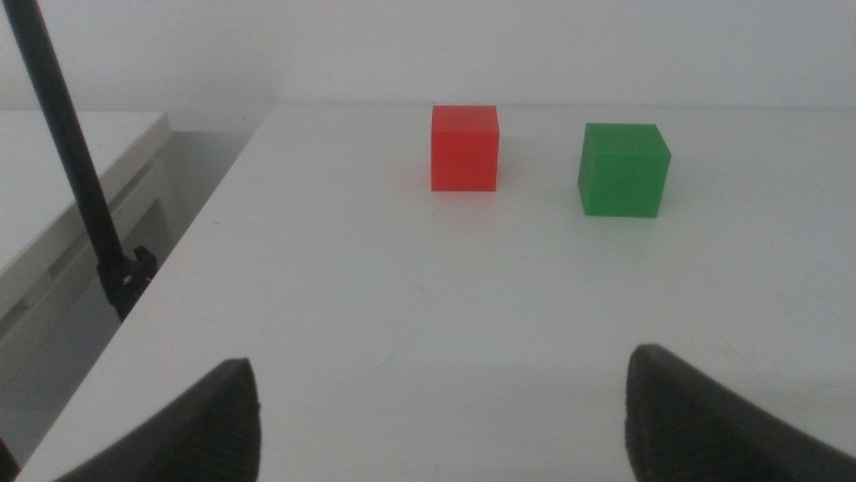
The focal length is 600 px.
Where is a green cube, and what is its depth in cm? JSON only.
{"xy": [625, 169], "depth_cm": 41.5}
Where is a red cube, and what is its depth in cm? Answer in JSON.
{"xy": [466, 147], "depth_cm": 45.3}
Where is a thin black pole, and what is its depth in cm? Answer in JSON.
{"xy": [74, 174], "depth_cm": 42.7}
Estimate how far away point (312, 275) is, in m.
0.393
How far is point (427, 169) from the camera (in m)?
0.516
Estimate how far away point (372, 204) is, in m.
0.467
